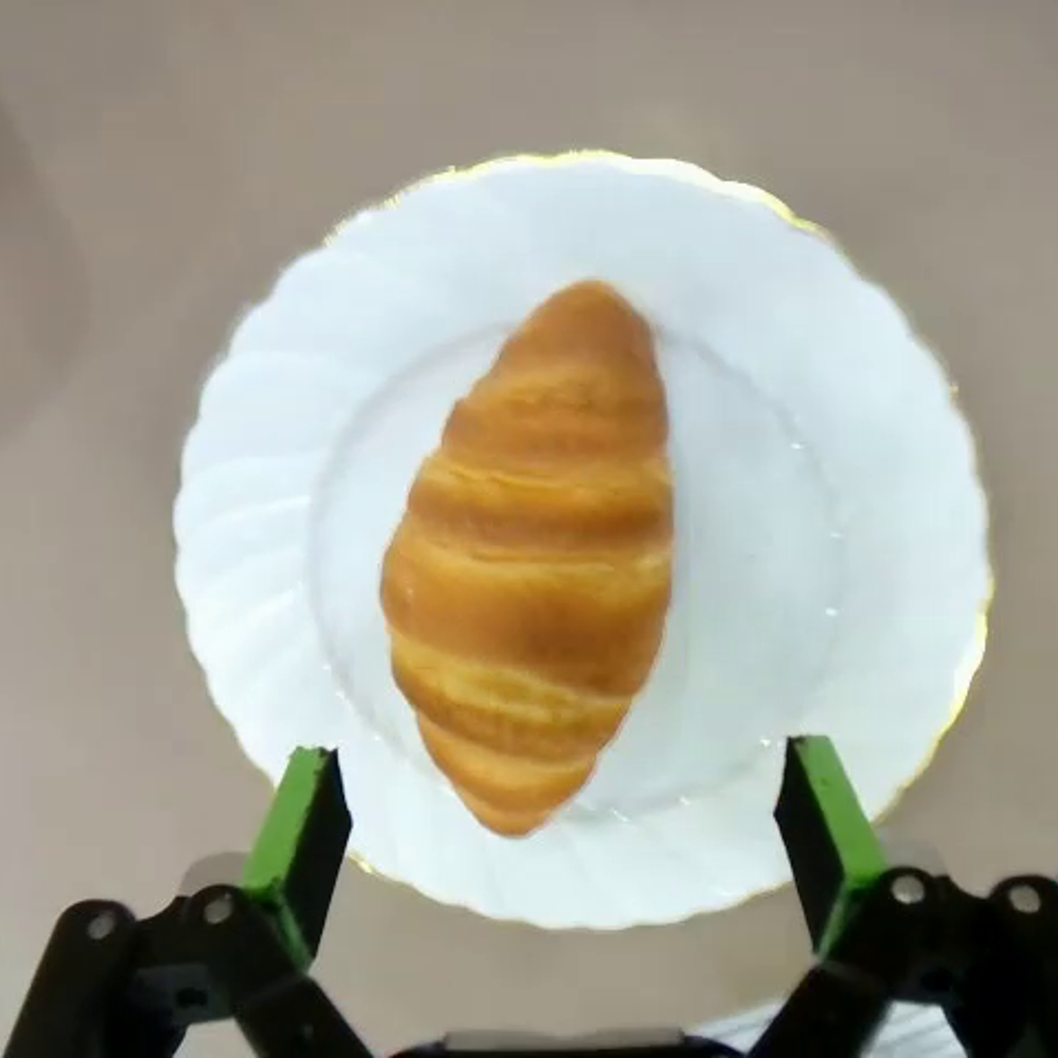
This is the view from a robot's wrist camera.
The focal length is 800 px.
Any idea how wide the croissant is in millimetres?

62 millimetres.

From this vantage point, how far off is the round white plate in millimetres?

195 millimetres.

